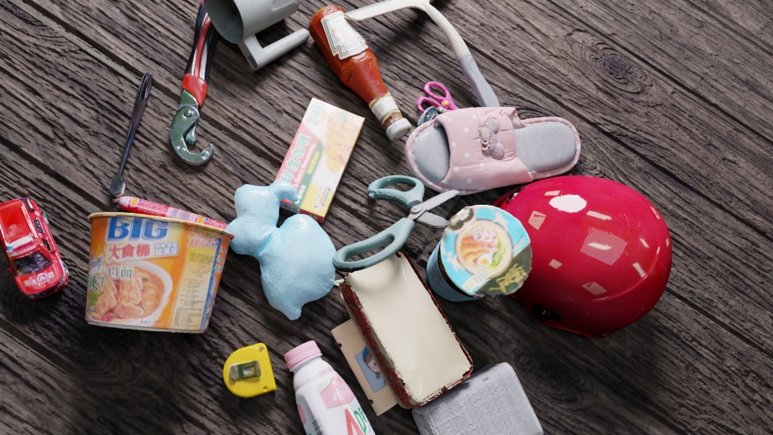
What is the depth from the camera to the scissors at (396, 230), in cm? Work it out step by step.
Edges: (332, 261), (459, 192)
True span parallel to the image plane ≈ 17.4 cm
Span in the image = √((459 − 332)² + (261 − 192)²) = 145 px
Focal length ≈ 550 px
Depth = focal length × true span ÷ span in the image = 550 × 17.4 ÷ 145 = 66.0 cm
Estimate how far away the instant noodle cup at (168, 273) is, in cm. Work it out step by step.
Edges: (88, 272), (221, 272)
True span parallel to the image plane ≈ 14.4 cm
Span in the image = 221 − 88 = 133 px
Depth = focal length × true span ÷ span in the image = 550 × 14.4 ÷ 133 = 59.5 cm
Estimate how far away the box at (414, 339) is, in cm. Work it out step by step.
Edges: (370, 266), (441, 394)
True span parallel to the image plane ≈ 16.7 cm
Span in the image = √((441 − 370)² + (394 − 266)²) = 146 px
Depth = focal length × true span ÷ span in the image = 550 × 16.7 ÷ 146 = 62.9 cm
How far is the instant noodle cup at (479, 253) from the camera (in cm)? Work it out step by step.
Edges: (428, 257), (532, 257)
True span parallel to the image plane ≈ 12.7 cm
Span in the image = 532 − 428 = 104 px
Depth = focal length × true span ÷ span in the image = 550 × 12.7 ÷ 104 = 67.2 cm
